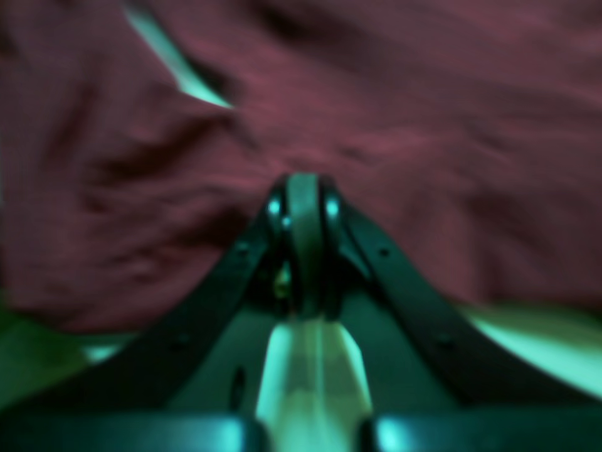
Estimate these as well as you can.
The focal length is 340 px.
Q: How much further from the camera does point (52, 164) appear to be than point (357, 162)? [cm] Leave out the unit.
A: 2.9
Q: Give me the direct distance from point (299, 113) to point (125, 303). [cm] Leave out the unit.
A: 10.8
Q: Figure out the depth difference between point (129, 47) and the closer point (377, 329)
[cm] Leave out the unit.
A: 10.3
Q: Tell me how far it is between point (377, 329) and point (313, 20). [cm] Leave out the unit.
A: 14.3
Q: Depth estimate for point (299, 113), please. [cm] Leave out the unit.
A: 15.2
Q: Point (125, 303) is how far from the camera? [cm] Leave out the unit.
A: 14.2
Q: Please give distance of point (357, 162) from point (129, 47). [cm] Leave out the unit.
A: 13.2
